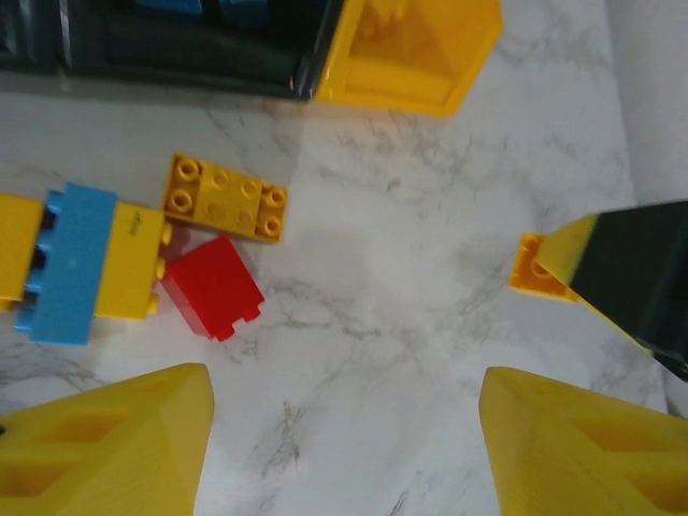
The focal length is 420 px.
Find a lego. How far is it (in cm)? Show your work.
Pixel: (214, 285)
Edge pixels: (189, 251), (234, 325)
Span in pixels = sqrt((234 - 189)**2 + (325 - 251)**2) = 87 px
True span ~ 4.0 cm
Distance from the camera = focal length * true span / span in pixels = 420 * 4.0 / 87 = 19.3 cm
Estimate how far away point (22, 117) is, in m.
0.186
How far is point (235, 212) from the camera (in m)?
0.216
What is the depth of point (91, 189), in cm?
17.1
